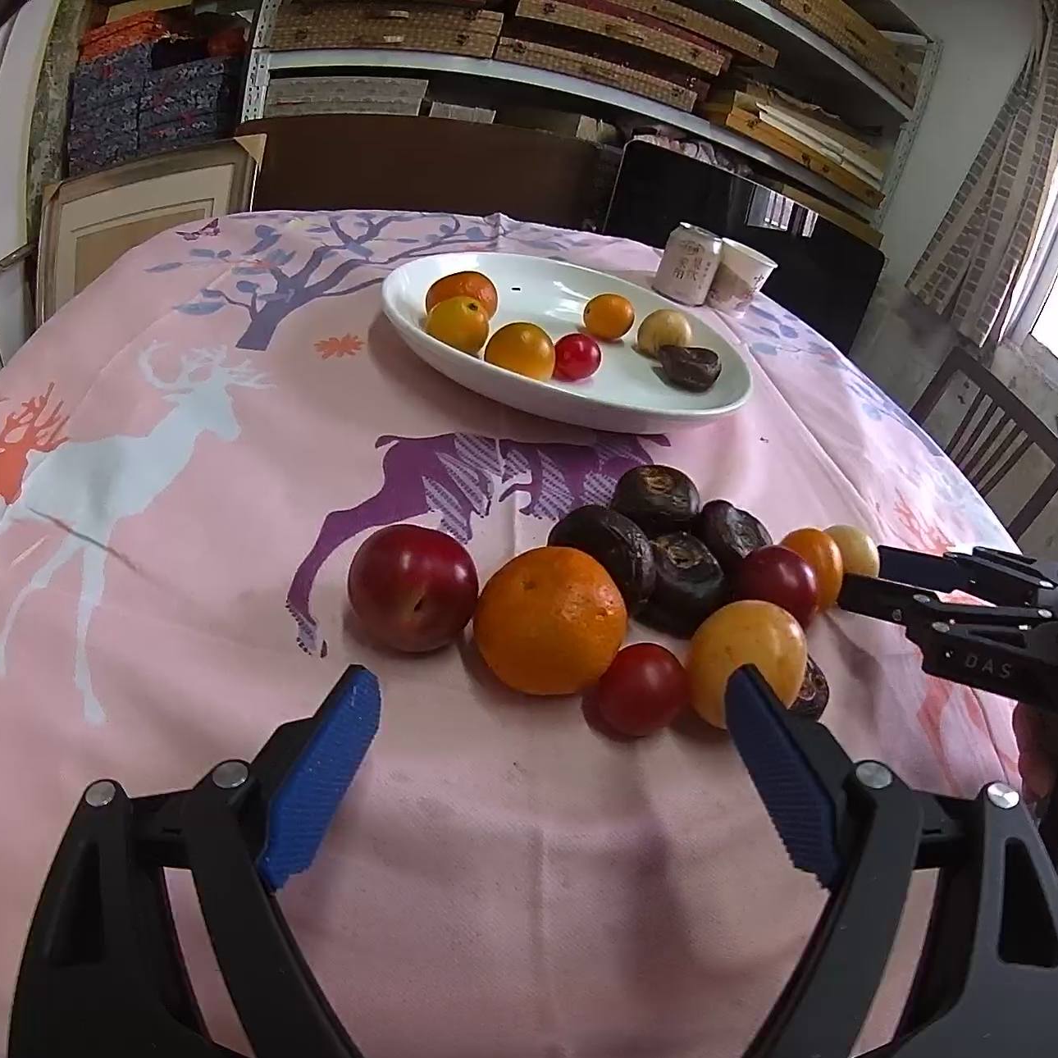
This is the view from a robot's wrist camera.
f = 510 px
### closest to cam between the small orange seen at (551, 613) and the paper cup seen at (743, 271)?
The closer one is the small orange.

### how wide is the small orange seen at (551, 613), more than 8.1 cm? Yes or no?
no

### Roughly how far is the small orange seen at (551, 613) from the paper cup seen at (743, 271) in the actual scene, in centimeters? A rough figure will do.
Best guess: 53 cm.

